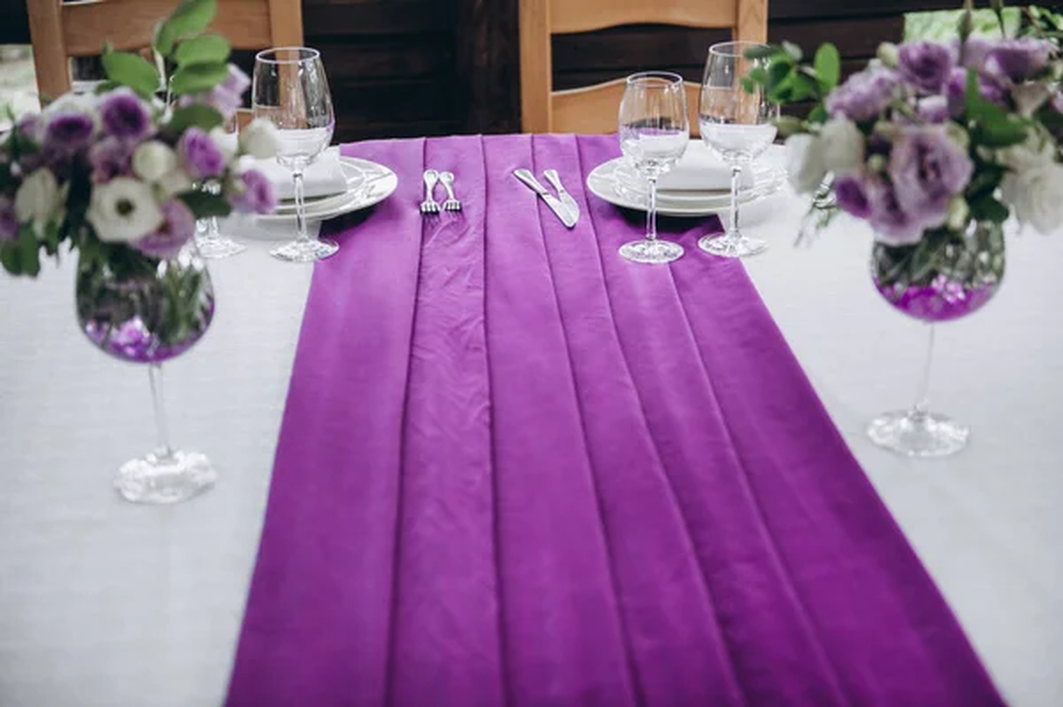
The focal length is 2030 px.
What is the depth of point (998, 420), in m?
1.80
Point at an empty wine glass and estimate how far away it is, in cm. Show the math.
Pixel: (296, 130)
Endpoints: (287, 46), (309, 261)
Size in the image = sqrt((309 - 287)**2 + (261 - 46)**2) = 216 px
Physical size ~ 22.0 cm
Distance from the camera = focal length * physical size / size in the image = 2030 * 22.0 / 216 = 206.8 cm
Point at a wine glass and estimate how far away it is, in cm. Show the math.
Pixel: (734, 132)
Endpoints: (734, 43), (736, 256)
Size in the image = sqrt((736 - 734)**2 + (256 - 43)**2) = 213 px
Physical size ~ 22.0 cm
Distance from the camera = focal length * physical size / size in the image = 2030 * 22.0 / 213 = 209.7 cm
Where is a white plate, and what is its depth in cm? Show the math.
Pixel: (686, 199)
Endpoints: (590, 192), (782, 186)
Size in the image = sqrt((782 - 590)**2 + (192 - 186)**2) = 192 px
Physical size ~ 21.1 cm
Distance from the camera = focal length * physical size / size in the image = 2030 * 21.1 / 192 = 223.1 cm
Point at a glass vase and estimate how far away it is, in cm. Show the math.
Pixel: (149, 337)
Endpoints: (137, 252), (170, 502)
Size in the image = sqrt((170 - 137)**2 + (502 - 252)**2) = 252 px
Physical size ~ 20.9 cm
Distance from the camera = focal length * physical size / size in the image = 2030 * 20.9 / 252 = 168.4 cm
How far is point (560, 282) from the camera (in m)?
2.03
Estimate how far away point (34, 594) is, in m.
1.59
